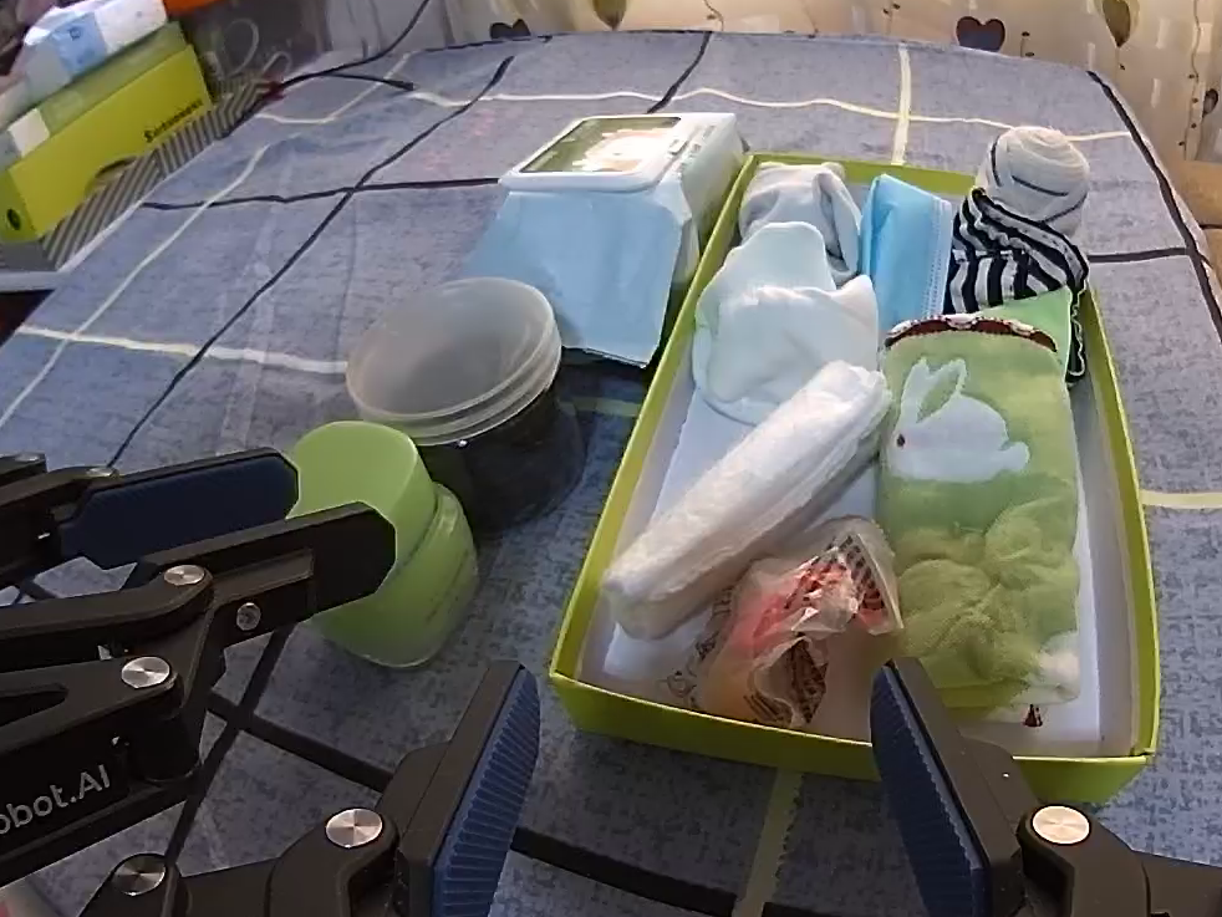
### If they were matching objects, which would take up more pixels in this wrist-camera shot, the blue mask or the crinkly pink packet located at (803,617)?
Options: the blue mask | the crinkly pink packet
the crinkly pink packet

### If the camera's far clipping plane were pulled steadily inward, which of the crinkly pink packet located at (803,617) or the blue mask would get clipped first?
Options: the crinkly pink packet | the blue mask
the blue mask

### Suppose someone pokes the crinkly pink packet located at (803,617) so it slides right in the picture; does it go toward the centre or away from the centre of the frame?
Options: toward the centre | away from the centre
away from the centre

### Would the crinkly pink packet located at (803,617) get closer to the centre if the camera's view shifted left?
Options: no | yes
no

